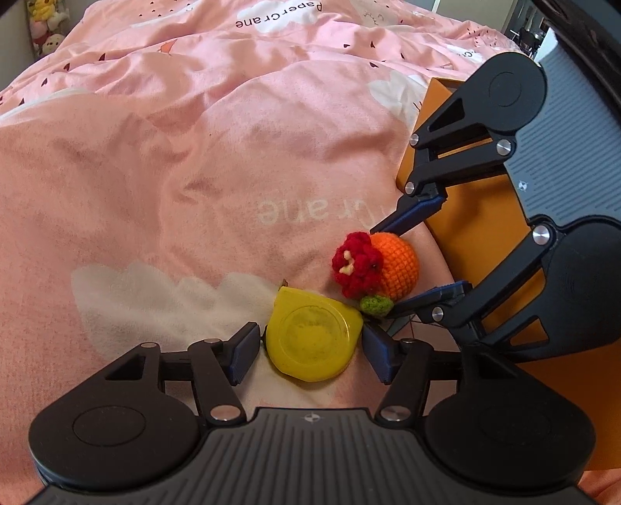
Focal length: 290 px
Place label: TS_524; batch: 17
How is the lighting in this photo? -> Fairly even and soft, with no harsh glare
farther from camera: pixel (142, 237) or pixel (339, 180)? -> pixel (339, 180)
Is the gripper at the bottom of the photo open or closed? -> It is partly open, with its fingers on either side of a yellow object.
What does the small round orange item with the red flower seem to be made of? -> It seems to be made of crocheted yarn.
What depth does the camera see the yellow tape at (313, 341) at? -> ~14.5cm
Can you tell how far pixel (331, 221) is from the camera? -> ~19.3cm
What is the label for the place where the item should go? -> The item should go to the place labelled TS_524.
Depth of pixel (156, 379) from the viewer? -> ~6.9cm
